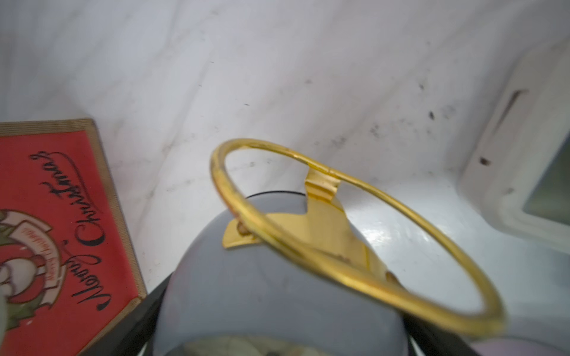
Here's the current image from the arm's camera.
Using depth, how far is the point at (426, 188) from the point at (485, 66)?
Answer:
6.9 cm.
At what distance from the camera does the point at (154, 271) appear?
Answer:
26.3 cm.
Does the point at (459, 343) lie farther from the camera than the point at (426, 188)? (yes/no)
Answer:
No.
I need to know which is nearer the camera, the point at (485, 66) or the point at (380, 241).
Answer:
The point at (485, 66).
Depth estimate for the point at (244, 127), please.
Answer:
17.0 cm.
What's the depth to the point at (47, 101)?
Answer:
26.8 cm.
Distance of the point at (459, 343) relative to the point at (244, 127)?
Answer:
16.0 cm.
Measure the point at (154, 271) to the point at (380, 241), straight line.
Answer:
27.5 cm.
